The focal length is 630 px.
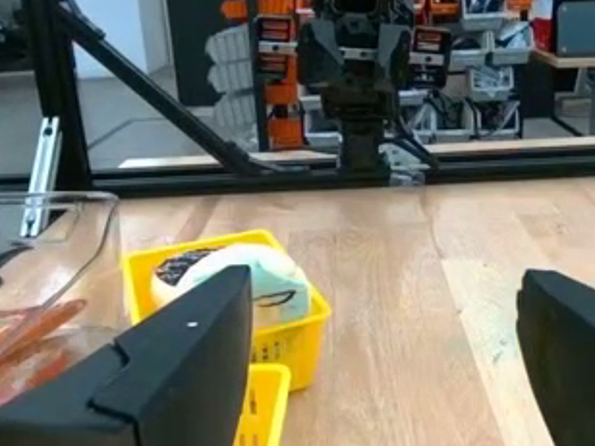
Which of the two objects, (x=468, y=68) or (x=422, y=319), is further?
(x=468, y=68)

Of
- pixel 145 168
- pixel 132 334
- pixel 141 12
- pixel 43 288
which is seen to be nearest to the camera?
pixel 132 334

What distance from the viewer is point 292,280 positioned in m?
0.345

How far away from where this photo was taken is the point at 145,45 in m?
4.524

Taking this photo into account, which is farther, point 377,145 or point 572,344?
point 377,145

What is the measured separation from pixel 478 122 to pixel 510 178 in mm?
1566

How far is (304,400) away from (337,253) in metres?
0.208

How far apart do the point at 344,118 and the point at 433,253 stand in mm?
229

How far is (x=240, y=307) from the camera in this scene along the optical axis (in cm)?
9.5

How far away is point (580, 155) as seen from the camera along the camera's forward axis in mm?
737

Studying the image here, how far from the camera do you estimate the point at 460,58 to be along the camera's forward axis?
2.100 metres

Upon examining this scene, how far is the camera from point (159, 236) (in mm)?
636

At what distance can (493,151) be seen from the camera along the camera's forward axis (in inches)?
30.86

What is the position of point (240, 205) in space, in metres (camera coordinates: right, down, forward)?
(-0.063, -0.020, 0.702)

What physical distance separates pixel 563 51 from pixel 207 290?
220.9 cm

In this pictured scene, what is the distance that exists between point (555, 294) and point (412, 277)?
430 millimetres

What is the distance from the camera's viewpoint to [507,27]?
2.071m

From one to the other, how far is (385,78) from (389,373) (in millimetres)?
276

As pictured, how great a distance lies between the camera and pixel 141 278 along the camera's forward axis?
1.478 ft

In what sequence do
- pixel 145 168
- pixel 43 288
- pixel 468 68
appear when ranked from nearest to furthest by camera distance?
pixel 43 288
pixel 145 168
pixel 468 68

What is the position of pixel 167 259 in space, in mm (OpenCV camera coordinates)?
(-90, 25, 440)

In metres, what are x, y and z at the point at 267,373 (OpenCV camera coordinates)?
(-0.015, 0.075, 0.319)

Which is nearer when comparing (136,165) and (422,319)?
(422,319)
